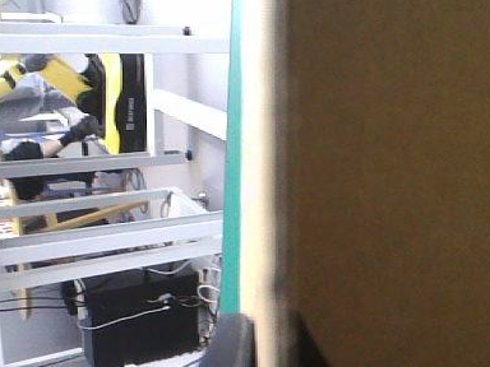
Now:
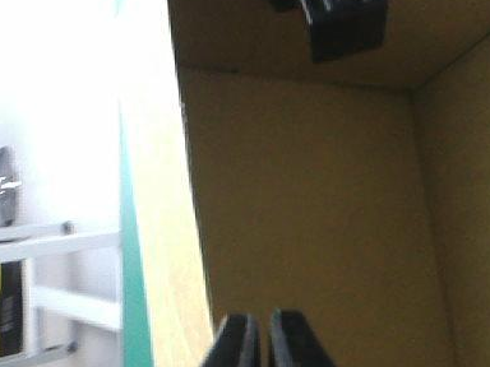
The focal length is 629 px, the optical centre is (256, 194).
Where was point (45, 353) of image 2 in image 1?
[165, 156]
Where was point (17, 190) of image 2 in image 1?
out of view
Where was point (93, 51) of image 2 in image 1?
out of view
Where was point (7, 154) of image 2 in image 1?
out of view
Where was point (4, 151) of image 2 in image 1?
out of view
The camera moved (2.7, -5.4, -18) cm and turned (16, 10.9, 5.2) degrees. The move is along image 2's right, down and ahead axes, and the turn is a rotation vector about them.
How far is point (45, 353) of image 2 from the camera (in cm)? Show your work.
In image 1: (165, 156)
Lens distortion: small
With the camera's turn undone = (165, 156) rotated by (-16, -10.9, -5.2) degrees = (38, 352)
Parallax in x = 38 − 45 = -7 px, too small to triangulate
Estimated depth ≈ 257.7 cm
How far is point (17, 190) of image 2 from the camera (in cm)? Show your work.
In image 1: out of view, so can't triangulate
Estimated depth ≈ 307.8 cm
